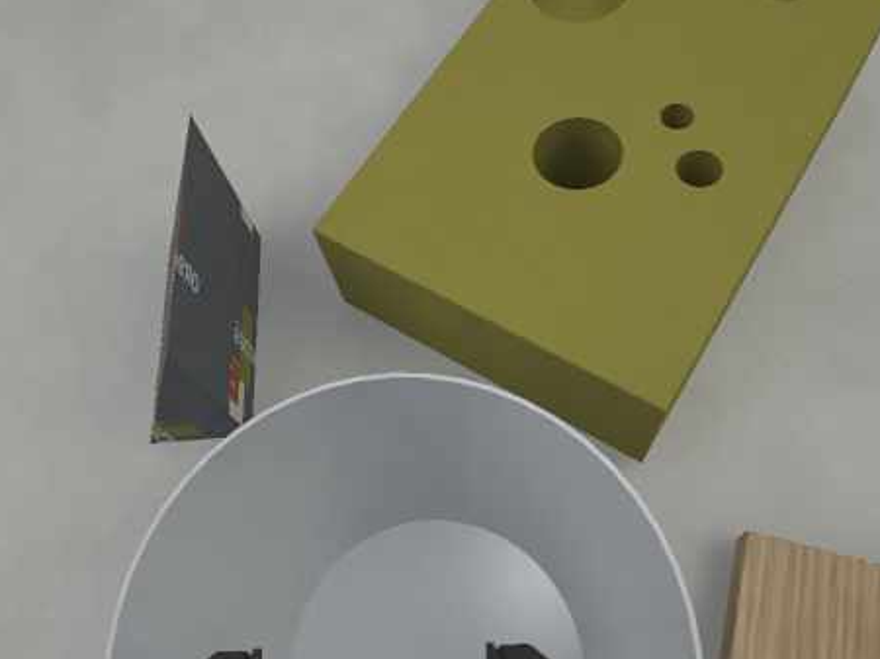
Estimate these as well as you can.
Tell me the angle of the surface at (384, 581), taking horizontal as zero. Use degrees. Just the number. 0
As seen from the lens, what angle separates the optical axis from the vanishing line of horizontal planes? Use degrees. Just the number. 64
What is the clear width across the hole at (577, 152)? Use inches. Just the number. 1
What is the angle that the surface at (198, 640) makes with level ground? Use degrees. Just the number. 80
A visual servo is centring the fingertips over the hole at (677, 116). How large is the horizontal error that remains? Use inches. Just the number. 7
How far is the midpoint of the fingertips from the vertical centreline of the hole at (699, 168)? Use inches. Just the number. 6
